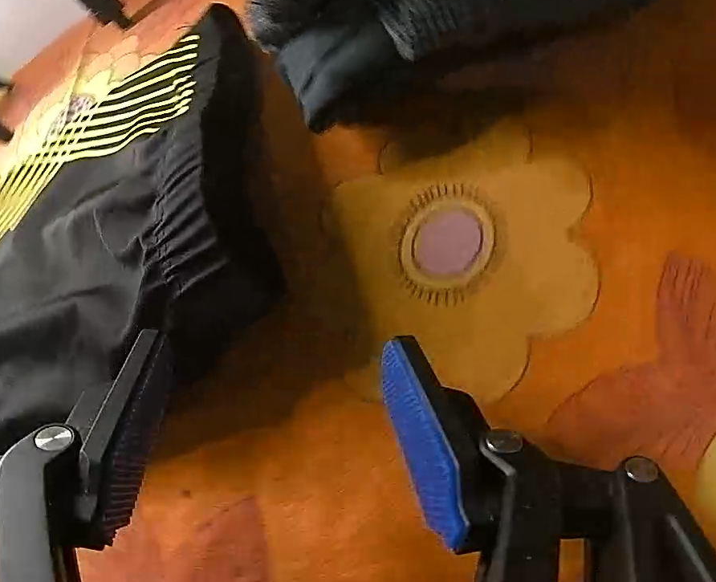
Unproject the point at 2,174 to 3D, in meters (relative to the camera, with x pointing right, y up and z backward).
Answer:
(-0.277, 0.086, -0.312)

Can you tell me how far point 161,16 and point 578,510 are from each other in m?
0.37

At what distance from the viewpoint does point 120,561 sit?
16.3cm

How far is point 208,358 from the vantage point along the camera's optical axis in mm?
171

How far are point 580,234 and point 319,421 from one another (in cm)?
10.5

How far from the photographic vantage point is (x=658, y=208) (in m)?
0.14

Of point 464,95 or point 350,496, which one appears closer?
point 350,496

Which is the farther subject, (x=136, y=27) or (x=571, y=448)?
(x=136, y=27)

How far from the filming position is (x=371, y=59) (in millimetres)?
159

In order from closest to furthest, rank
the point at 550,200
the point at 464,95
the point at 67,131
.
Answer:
the point at 550,200 < the point at 464,95 < the point at 67,131

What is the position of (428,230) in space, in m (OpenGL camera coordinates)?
(0.025, 0.021, -0.175)

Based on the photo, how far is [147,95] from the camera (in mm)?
229

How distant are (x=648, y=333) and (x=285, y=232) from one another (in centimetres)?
14.0

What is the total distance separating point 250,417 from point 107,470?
0.10 m

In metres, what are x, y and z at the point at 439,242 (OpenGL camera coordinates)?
(0.029, 0.016, -0.172)

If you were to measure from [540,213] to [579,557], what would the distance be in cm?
10.9

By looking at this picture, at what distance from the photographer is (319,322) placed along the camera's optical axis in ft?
0.58

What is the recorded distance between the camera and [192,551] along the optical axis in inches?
6.21

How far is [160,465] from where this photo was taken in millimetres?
177

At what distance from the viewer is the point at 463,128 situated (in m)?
0.19

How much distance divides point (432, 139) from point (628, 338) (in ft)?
0.35

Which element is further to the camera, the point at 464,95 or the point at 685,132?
the point at 464,95

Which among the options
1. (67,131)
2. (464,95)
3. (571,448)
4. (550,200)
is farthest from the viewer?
(67,131)
